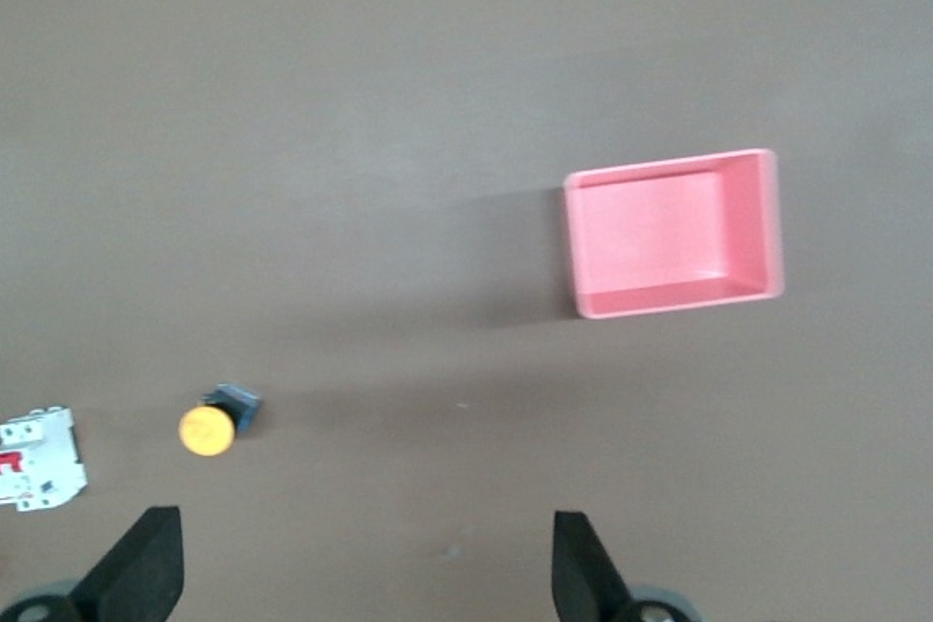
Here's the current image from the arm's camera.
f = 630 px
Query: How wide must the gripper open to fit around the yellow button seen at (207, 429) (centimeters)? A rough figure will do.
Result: 4 cm
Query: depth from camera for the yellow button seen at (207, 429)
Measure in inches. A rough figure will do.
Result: 19 in
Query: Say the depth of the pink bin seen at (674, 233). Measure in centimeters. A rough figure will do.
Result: 52 cm
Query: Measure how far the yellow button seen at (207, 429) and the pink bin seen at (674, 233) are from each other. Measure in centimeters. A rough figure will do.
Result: 41 cm
